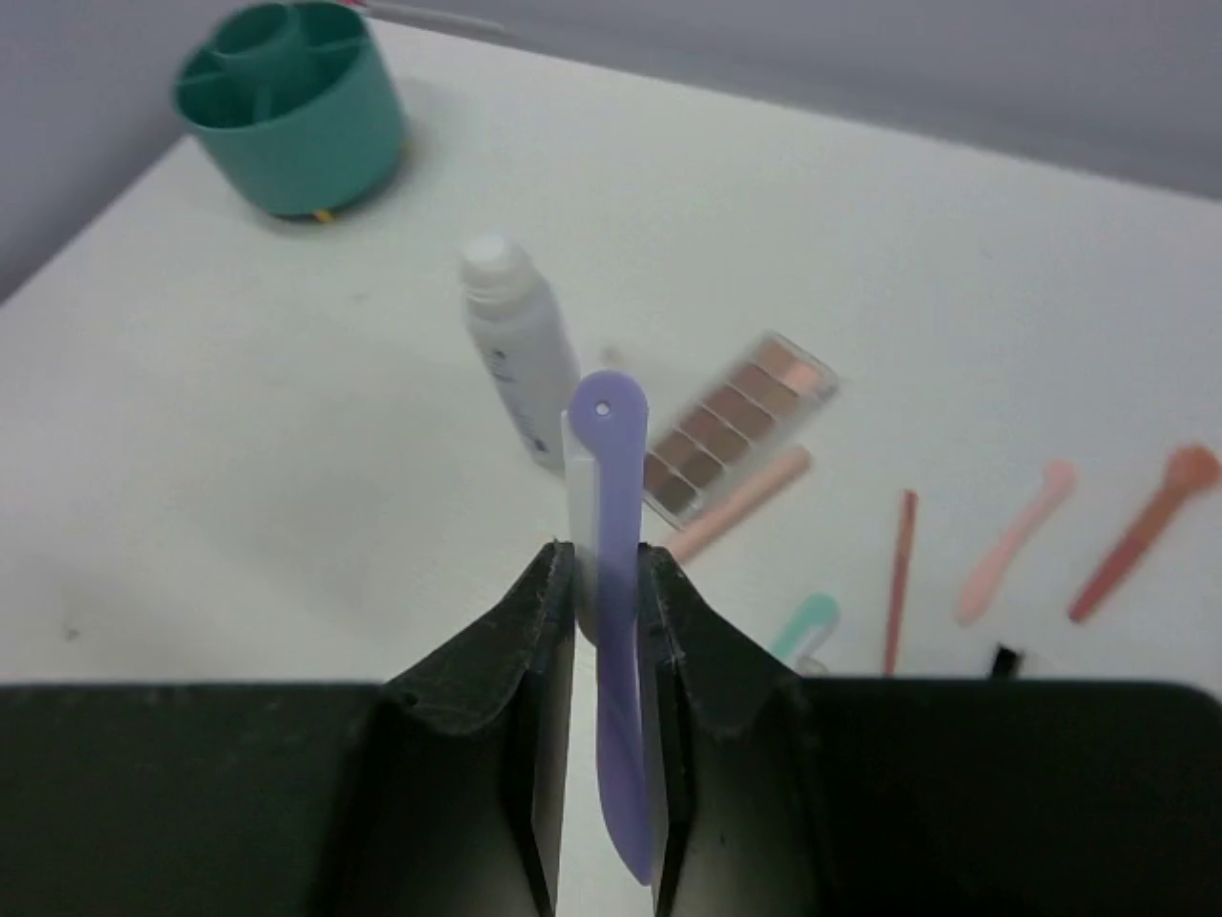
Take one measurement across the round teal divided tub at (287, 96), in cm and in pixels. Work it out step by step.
Actual size: about 13.5 cm
Opposite edges: (206, 151), (382, 63)
Size in pixels = sqrt((382 - 206)^2 + (151 - 63)^2) = 197 px
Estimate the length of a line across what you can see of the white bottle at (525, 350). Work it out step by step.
Actual size: about 4.1 cm
Opposite edges: (487, 368), (564, 332)
Size in pixels = sqrt((564 - 487)^2 + (368 - 332)^2) = 85 px
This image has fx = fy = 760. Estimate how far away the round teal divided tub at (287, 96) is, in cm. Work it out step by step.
Distance = focal length * actual size / size in pixels = 760 * 13.5 / 197 = 52.1 cm
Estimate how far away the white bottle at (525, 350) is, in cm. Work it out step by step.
Distance = focal length * actual size / size in pixels = 760 * 4.1 / 85 = 36.7 cm
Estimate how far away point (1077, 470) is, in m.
0.37
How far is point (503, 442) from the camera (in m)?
0.43
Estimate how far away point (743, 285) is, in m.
0.46
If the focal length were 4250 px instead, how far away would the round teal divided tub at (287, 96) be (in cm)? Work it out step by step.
Distance = focal length * actual size / size in pixels = 4250 * 13.5 / 197 = 291.2 cm
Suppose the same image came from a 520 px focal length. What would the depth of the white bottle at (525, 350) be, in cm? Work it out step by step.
Distance = focal length * actual size / size in pixels = 520 * 4.1 / 85 = 25.1 cm
